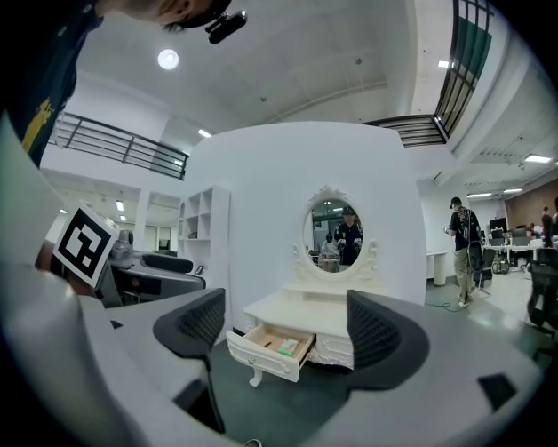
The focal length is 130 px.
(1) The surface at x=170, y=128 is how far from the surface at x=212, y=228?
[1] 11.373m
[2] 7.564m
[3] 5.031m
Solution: 3
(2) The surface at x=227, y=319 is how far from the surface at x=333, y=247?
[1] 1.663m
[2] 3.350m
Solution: 1
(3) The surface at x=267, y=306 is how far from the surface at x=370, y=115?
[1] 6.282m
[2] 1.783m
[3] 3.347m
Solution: 1
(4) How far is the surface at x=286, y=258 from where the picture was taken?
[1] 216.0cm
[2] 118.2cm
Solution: 2
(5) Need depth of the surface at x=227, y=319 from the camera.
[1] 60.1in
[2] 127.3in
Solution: 1
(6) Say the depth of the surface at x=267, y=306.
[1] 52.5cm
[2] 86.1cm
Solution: 2
